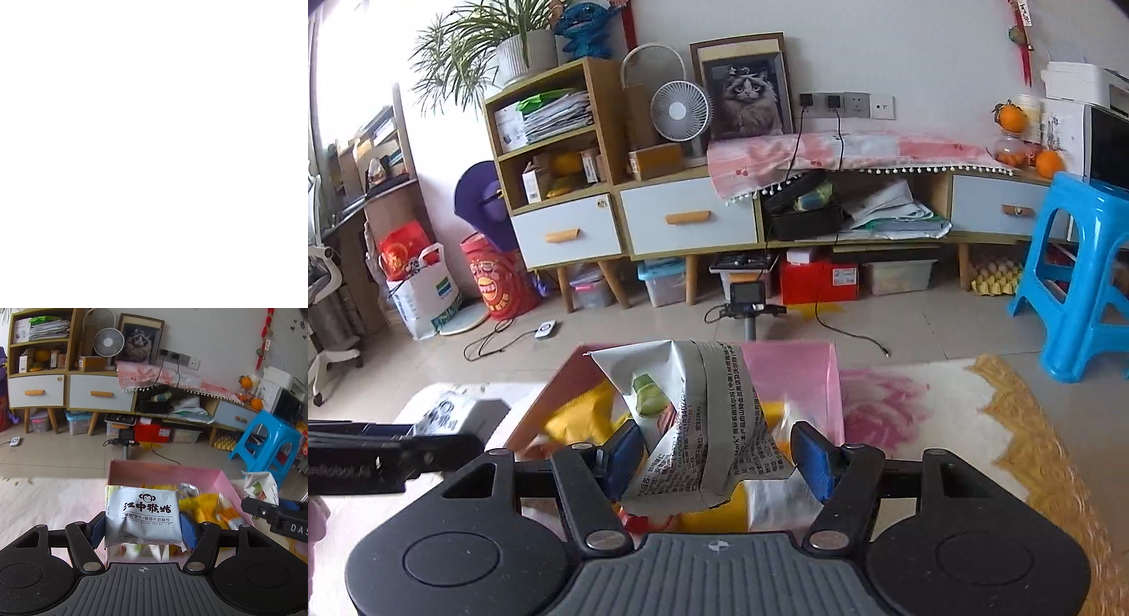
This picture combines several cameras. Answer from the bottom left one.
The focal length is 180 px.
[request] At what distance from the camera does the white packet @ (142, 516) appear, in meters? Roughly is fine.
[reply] 0.13 m
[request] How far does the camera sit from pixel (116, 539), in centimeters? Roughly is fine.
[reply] 12 cm
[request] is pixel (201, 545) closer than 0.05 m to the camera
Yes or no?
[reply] No
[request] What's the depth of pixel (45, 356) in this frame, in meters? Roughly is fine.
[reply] 0.79 m
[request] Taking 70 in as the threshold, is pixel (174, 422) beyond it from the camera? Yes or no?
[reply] No
